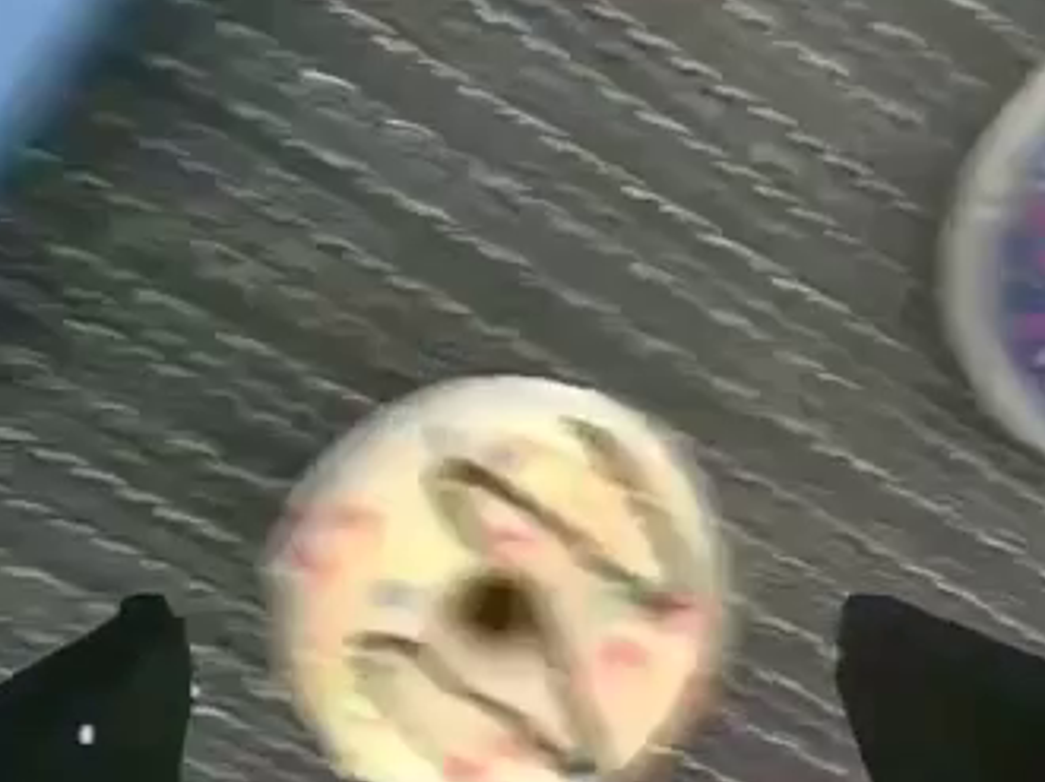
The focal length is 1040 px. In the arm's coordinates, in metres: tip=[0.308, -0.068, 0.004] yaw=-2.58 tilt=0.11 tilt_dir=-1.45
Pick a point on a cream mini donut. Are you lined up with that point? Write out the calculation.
Cream mini donut: pixel (495, 593)
Where the gripper would land: (526, 643)
Gap right in the picture ≈ -0.003 m
Gap up in the picture ≈ 0.006 m
Picture right, in the arm's axes = (cos(yaw), sin(yaw)) = (cos(-2.58), sin(-2.58)) = (-0.846, -0.533)
Picture up, in the arm's axes = (-sin(yaw), cos(yaw)) = (0.533, -0.846)
Move = gap right · picture right + gap up · picture up = -0.003 · (-0.846, -0.533) + 0.006 · (0.533, -0.846) = (0.006, -0.003) m
Goal = tip + move = (0.308, -0.068) + (0.006, -0.003) = (0.314, -0.071) m
Distance to move = √(0.006² + (-0.003)²) = 0.007 m
Lined up (within 0.02 m)? 0.007 < 0.02, so yes
